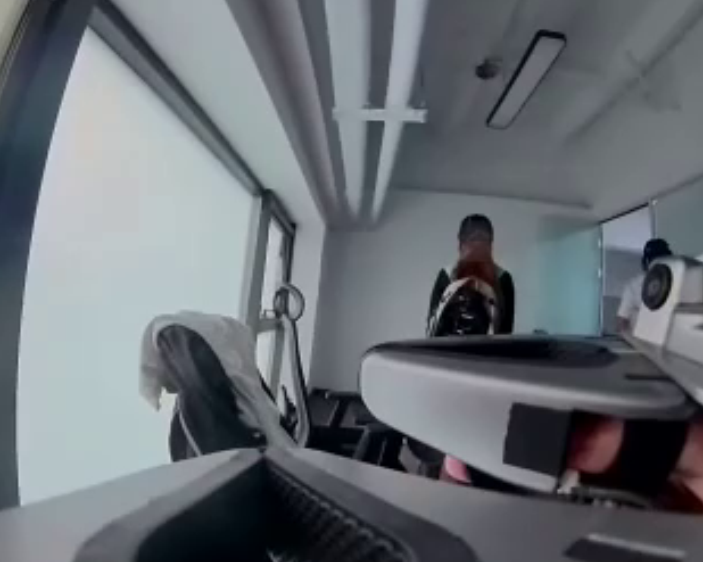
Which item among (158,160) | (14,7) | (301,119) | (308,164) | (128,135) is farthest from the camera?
(308,164)

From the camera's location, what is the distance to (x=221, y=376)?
60.6 centimetres

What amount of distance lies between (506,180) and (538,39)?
2.027 m

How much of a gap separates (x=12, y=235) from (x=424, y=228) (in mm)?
3568

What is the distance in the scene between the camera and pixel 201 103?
3.538 ft

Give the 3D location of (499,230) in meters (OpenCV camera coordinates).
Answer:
(1.571, -0.512, 3.679)

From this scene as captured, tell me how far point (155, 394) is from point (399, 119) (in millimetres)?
1471

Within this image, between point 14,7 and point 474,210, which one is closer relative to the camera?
point 14,7

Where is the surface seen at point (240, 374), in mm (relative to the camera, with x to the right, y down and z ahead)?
(-222, 196, 671)

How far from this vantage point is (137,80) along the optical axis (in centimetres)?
81.5

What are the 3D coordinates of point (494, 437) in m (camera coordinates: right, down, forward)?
(0.044, 0.045, 0.099)

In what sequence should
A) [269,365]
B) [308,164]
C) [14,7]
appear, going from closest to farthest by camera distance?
[14,7] → [308,164] → [269,365]

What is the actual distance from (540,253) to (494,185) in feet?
2.815

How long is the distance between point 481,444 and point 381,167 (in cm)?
221.3

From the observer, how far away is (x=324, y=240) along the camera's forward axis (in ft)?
9.389

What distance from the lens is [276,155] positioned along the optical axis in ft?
5.030

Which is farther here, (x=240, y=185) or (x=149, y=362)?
(x=240, y=185)

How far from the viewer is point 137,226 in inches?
36.07

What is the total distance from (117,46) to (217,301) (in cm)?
119.6

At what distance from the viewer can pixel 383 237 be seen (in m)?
3.665

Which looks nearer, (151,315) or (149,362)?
(149,362)

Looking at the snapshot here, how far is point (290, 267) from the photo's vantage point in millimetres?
2825

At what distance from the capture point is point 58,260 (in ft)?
1.981
